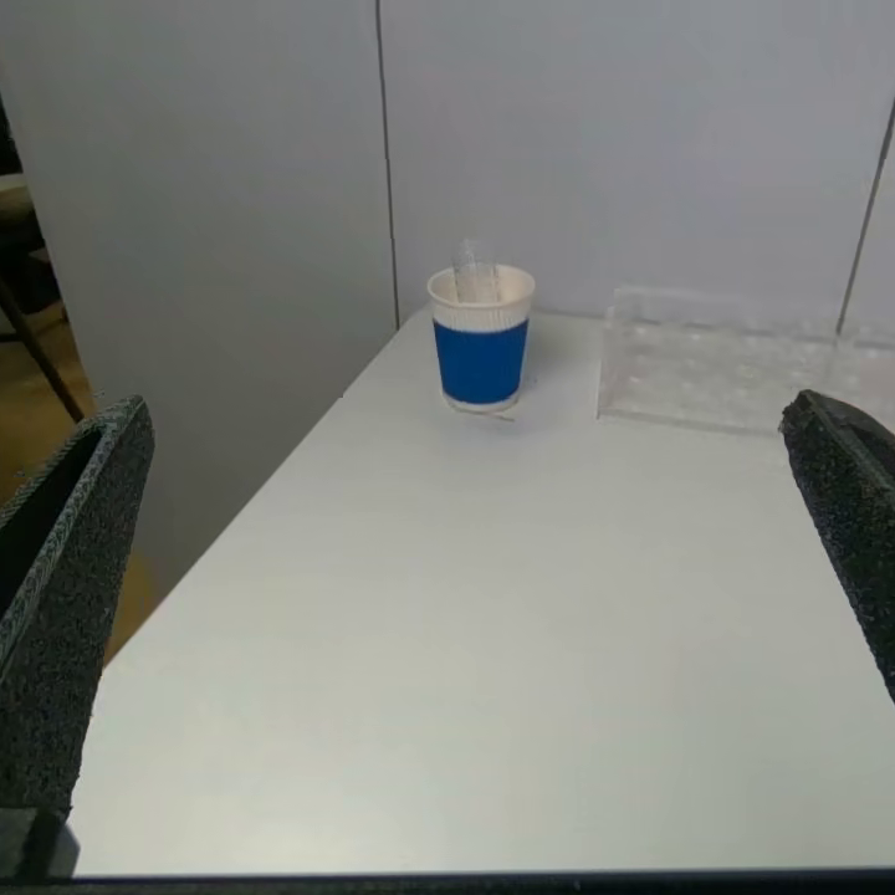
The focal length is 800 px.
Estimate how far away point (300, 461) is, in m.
0.56
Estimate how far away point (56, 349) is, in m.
2.50
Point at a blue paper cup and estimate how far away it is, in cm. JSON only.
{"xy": [480, 331], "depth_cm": 55.3}
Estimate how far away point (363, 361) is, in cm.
88.4
